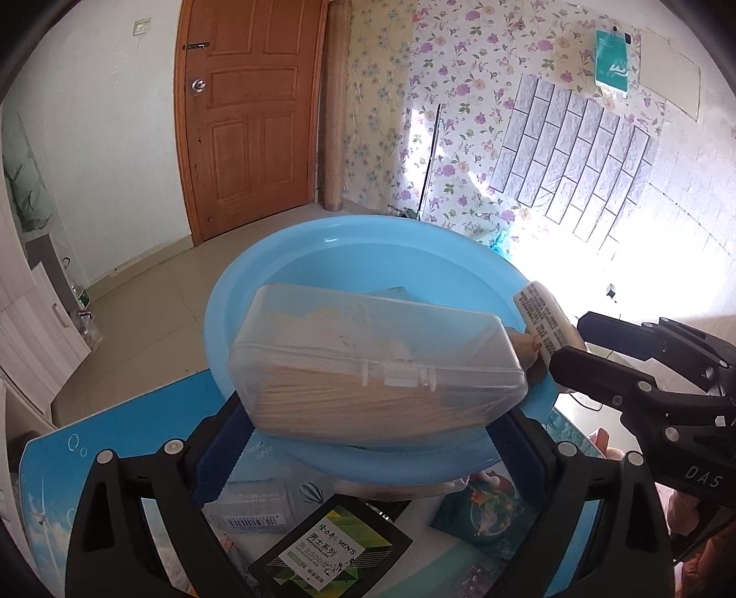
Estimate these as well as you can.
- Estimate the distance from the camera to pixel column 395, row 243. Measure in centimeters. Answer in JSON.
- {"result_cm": 28.6}
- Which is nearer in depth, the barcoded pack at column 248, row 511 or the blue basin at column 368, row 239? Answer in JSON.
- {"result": "barcoded pack"}
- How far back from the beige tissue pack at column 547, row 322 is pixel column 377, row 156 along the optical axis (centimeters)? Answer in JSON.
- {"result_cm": 132.8}
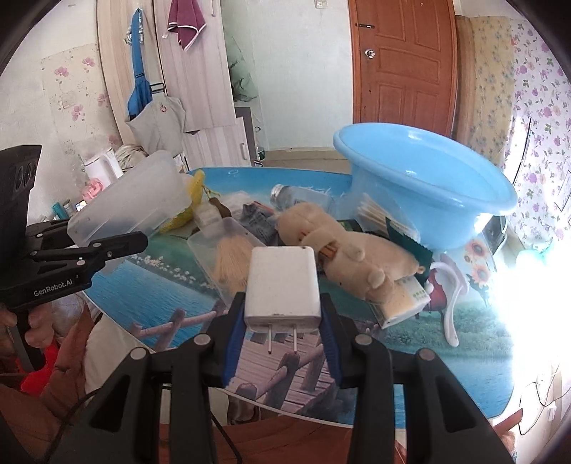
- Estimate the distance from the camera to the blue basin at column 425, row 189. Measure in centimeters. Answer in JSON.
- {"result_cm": 14.2}
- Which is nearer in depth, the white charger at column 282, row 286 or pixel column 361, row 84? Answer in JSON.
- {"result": "white charger at column 282, row 286"}
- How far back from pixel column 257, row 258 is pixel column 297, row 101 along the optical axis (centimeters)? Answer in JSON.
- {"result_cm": 123.1}
